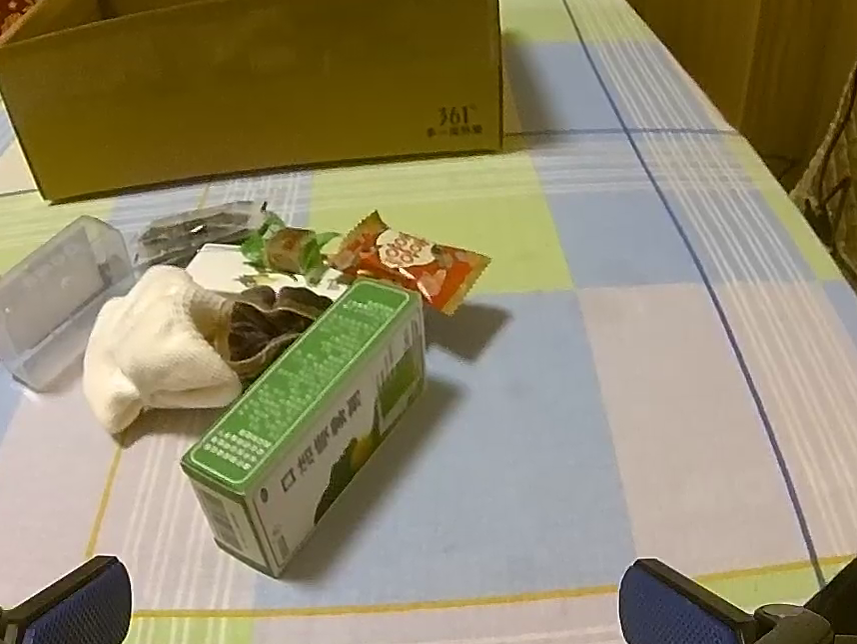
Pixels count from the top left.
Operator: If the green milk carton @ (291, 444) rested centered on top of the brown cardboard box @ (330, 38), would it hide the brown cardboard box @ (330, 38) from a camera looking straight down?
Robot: no
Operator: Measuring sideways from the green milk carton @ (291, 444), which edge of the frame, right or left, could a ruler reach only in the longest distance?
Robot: right
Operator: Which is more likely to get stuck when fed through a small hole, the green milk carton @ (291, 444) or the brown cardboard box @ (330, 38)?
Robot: the brown cardboard box
